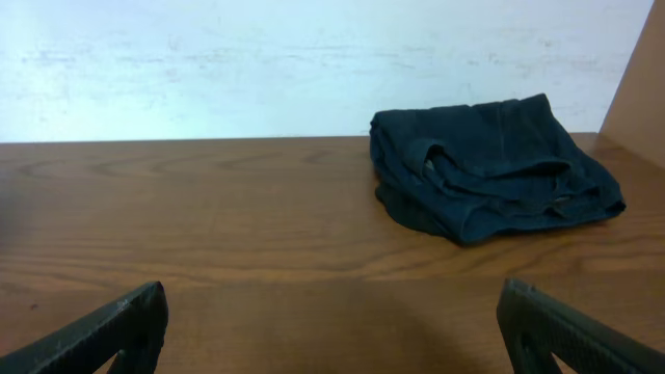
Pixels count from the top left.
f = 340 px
What is the distance that the fingertips are from the garment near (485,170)?
A: 18.0 centimetres
B: 35.1 centimetres
C: 68.3 centimetres
B: 35.1 centimetres
